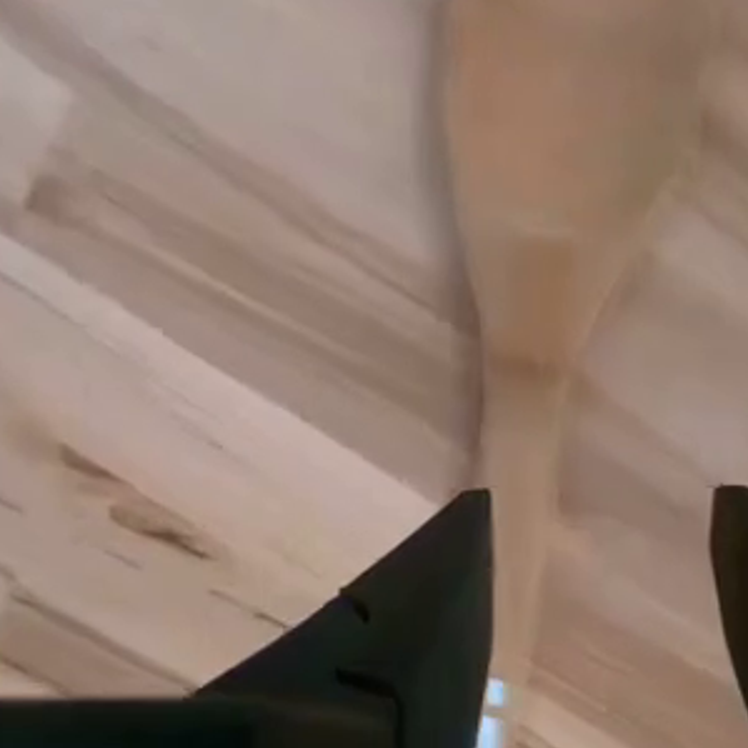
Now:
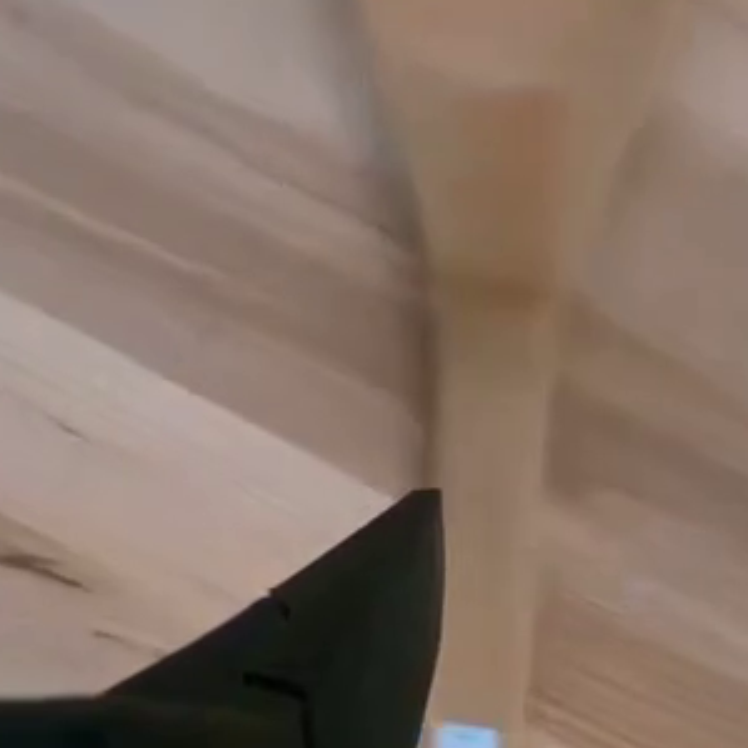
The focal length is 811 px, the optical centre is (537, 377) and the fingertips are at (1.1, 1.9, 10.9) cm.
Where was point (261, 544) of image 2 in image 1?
[342, 534]
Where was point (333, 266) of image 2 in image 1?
[418, 345]
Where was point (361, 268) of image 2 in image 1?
[438, 349]
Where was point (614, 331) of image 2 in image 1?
[606, 401]
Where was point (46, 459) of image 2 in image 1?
[194, 463]
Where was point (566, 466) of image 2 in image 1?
[569, 494]
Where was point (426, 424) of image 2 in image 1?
[473, 457]
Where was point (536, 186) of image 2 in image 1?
[560, 301]
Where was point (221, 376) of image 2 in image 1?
[332, 416]
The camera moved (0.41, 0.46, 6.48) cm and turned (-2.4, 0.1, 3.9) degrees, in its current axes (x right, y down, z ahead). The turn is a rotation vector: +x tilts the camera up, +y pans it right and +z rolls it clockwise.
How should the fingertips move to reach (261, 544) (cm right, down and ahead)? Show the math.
Same point in image 1: (342, 534)
Lens distortion: small
Without the rotation = (342, 534) rotated by (2.4, -0.1, -3.9) degrees = (352, 512)
Parallax in x = 352 − 261 = 91 px
Pixels from centre = 352 − 537 = -185 px
Depth = (focal length × move right − pixels from centre × move ahead) ÷ parallax = (811 × 0.41 − (-185) × 6.48) ÷ 91 = (332.51 − (-1198.8)) ÷ 91 = 1531.31 ÷ 91 = 16.8 cm
Right of the camera = (x − centre x) × depth ÷ focal length = (261 − 537) × 16.8 ÷ 811 = -5.7 cm
Down from the camera = (y − centre y) × depth ÷ focal length = (544 − 377) × 16.8 ÷ 811 = 3.5 cm
From the fingertips = (right, down, depth) − fingertips = (-5.7, 3.5, 16.8) − (1.1, 1.9, 10.9) = (-6.8, 1.6, 5.9) cm
Would the fingertips close on that exact spot? no
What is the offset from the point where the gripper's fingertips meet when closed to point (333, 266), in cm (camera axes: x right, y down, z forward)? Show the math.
Same point in image 1: (418, 345)
Lens distortion: small
Without the rotation = (418, 345) rotated by (2.4, -0.1, -3.9) degrees = (413, 319)
Parallax in x = 413 − 333 = 80 px
Pixels from centre = 413 − 537 = -124 px
Depth = (focal length × move right − pixels from centre × move ahead) ÷ parallax = (811 × 0.41 − (-124) × 6.48) ÷ 80 = (332.51 − (-803.52)) ÷ 80 = 1136.03 ÷ 80 = 14.2 cm
Right of the camera = (x − centre x) × depth ÷ focal length = (333 − 537) × 14.2 ÷ 811 = -3.6 cm
Down from the camera = (y − centre y) × depth ÷ focal length = (266 − 377) × 14.2 ÷ 811 = -1.9 cm
From the fingertips = (right, down, depth) − fingertips = (-3.6, -1.9, 14.2) − (1.1, 1.9, 10.9) = (-4.7, -3.8, 3.3) cm
Would the fingertips close on that exact spot? no
